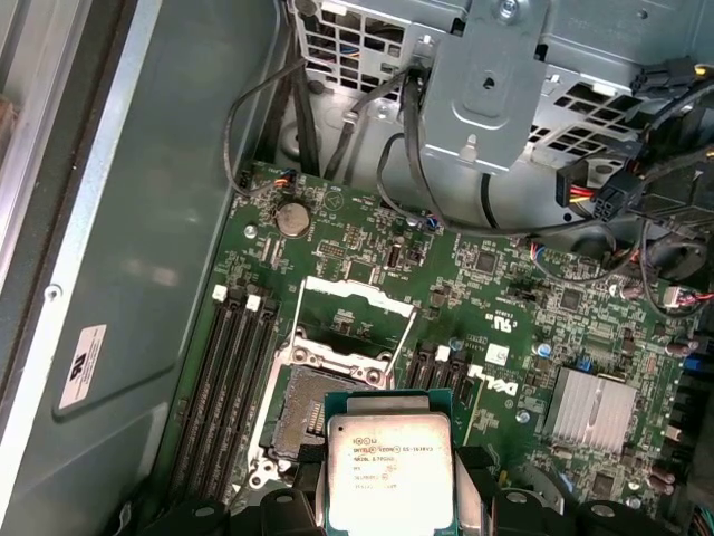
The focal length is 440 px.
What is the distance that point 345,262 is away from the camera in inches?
10.81

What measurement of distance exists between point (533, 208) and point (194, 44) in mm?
221

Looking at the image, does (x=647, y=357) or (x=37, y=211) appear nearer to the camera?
(x=37, y=211)

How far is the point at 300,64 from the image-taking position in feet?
0.867

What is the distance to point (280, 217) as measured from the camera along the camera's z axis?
0.270 meters

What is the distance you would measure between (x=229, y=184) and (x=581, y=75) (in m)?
0.195

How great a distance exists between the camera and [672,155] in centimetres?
19.5

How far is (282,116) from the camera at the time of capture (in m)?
0.292

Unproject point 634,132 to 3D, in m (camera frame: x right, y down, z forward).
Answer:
(0.147, -0.075, 0.231)

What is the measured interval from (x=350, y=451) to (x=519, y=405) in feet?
0.546

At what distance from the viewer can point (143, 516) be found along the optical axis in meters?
0.262

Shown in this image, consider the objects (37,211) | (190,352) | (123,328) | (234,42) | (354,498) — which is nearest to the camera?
(37,211)

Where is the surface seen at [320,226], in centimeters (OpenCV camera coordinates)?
(-2.3, -3.0, 27.5)

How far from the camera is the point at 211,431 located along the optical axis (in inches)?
10.62

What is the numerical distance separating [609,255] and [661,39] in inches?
4.87

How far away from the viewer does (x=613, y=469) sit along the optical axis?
274 millimetres

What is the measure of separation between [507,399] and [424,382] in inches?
2.15

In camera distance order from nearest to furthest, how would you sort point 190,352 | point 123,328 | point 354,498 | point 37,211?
point 37,211
point 354,498
point 123,328
point 190,352

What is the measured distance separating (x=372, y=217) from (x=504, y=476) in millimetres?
177

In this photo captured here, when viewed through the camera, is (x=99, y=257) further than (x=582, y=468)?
No

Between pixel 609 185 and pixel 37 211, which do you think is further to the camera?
pixel 609 185

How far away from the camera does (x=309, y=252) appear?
0.274 m

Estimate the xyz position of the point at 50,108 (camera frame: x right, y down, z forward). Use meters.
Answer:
(-0.204, -0.110, 0.291)
